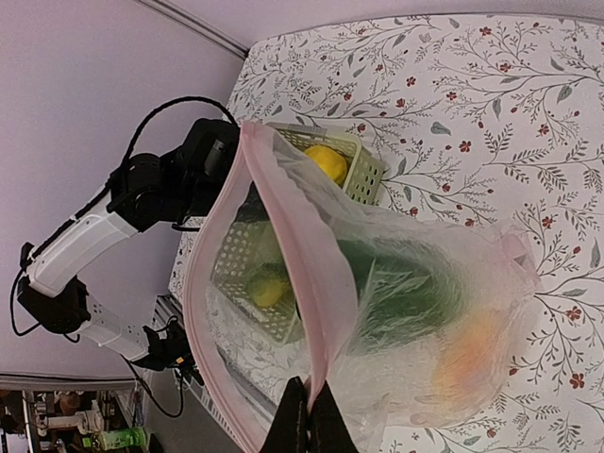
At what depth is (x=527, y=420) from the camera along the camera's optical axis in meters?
0.25

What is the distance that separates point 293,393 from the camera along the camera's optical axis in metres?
0.08

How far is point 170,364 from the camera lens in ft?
2.07

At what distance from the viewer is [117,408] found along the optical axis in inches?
40.22

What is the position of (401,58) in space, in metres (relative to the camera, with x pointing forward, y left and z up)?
(0.454, -0.157, 0.268)

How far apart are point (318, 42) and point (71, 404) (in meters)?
1.66

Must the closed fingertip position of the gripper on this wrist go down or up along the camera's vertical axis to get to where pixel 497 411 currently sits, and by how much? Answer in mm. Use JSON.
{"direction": "down", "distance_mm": 162}

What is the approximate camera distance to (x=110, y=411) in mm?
1059

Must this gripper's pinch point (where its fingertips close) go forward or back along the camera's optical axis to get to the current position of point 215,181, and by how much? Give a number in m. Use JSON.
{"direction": "forward", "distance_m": 0.272}

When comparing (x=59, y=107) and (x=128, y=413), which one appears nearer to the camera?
(x=59, y=107)

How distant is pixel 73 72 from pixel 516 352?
3.047 ft

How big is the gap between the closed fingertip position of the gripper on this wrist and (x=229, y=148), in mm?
299

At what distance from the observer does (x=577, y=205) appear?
0.27 m

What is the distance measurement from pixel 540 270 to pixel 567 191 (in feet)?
0.31

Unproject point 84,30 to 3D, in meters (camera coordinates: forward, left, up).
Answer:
(0.519, 0.497, 0.440)

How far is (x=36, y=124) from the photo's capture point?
1.668 ft

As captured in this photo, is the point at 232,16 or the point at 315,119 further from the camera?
the point at 232,16

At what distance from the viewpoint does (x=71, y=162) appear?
23.34 inches

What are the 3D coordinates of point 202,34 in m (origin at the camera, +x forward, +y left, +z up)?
(0.725, 0.269, 0.506)

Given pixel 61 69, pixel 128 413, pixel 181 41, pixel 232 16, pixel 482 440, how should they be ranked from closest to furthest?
pixel 482 440 < pixel 61 69 < pixel 232 16 < pixel 181 41 < pixel 128 413

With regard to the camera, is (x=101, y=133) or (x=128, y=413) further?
(x=128, y=413)

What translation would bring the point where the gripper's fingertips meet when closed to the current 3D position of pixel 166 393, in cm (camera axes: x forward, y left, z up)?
(64.1, 37.1, -40.2)

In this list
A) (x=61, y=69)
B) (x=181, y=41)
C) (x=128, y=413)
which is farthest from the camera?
(x=128, y=413)

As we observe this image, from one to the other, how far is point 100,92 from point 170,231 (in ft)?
1.33

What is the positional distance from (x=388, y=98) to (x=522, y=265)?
1.018 feet

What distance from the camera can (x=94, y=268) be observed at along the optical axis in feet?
2.27

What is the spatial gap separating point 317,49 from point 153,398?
1003 millimetres
